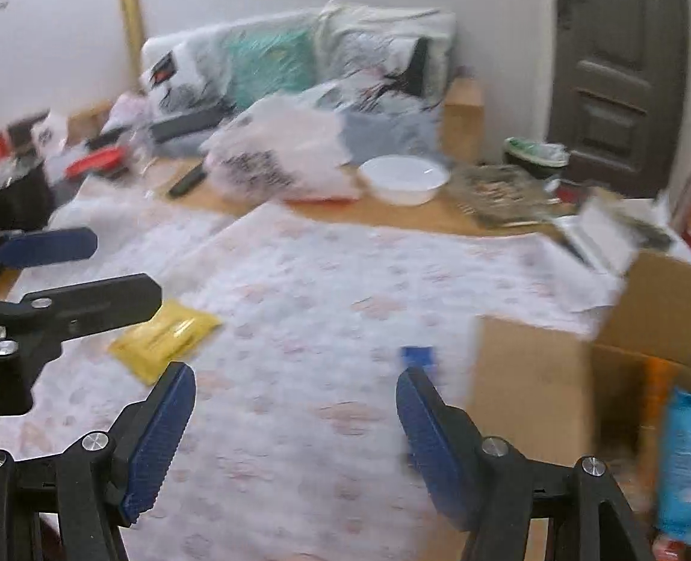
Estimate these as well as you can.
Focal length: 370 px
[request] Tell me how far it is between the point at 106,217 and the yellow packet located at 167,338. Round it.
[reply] About 29 cm.
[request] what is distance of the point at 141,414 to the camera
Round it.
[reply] About 8 cm.
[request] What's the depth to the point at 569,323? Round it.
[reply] About 35 cm.
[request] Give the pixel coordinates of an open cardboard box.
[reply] 533,396
